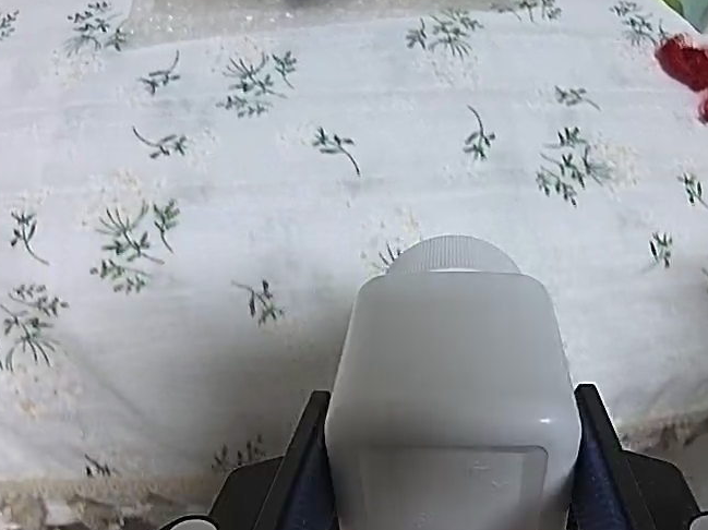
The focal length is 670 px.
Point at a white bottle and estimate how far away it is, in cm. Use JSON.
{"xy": [453, 428], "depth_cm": 9.8}
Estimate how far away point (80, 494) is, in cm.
21.8
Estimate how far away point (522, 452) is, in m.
0.098
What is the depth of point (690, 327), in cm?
28.5
